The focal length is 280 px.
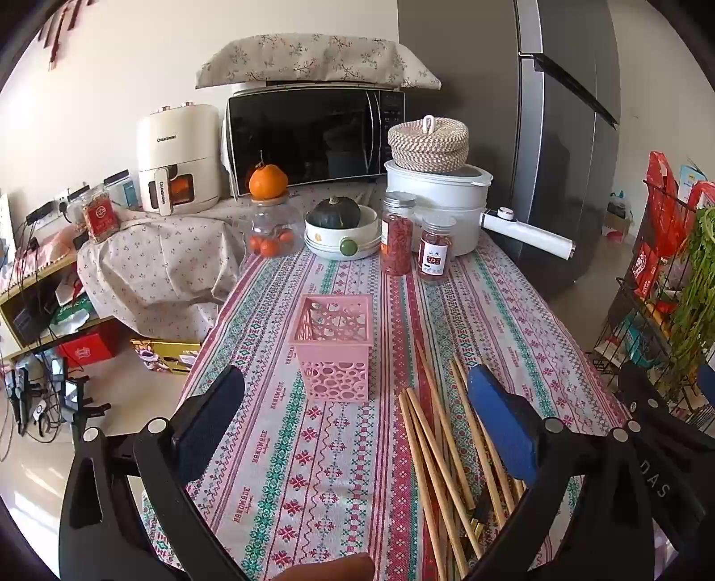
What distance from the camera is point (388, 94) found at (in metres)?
0.581

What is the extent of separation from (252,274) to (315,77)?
1.546 feet

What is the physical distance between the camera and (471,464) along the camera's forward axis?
0.223 m

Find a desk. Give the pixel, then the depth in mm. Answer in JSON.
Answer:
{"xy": [348, 468], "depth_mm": 231}

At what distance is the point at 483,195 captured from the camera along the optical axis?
49.4cm

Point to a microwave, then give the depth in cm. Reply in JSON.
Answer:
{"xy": [308, 134], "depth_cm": 57.7}

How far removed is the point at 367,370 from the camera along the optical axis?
0.265 meters

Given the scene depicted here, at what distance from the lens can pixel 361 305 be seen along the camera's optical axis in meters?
0.299

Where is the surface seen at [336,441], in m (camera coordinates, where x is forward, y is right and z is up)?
(0.258, -0.022, -0.157)

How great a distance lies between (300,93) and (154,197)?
0.447 metres

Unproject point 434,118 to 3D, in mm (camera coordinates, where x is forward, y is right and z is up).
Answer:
(471, 158, 356)

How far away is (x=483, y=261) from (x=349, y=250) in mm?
306

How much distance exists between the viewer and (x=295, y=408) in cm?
29.2

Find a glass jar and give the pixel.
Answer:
[268, 223]

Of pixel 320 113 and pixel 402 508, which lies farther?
pixel 320 113

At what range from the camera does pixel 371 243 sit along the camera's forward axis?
1.760 ft

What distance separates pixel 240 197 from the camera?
0.593 metres

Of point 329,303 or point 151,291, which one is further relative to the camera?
point 151,291

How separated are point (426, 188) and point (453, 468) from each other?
0.451 m

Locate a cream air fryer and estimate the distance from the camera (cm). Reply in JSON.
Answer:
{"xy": [177, 157], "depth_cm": 51.1}

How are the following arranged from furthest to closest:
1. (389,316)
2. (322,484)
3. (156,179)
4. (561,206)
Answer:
(561,206) → (156,179) → (389,316) → (322,484)

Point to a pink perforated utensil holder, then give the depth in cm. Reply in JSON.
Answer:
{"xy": [333, 348], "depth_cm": 24.7}

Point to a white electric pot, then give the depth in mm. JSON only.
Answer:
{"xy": [435, 201], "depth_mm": 484}
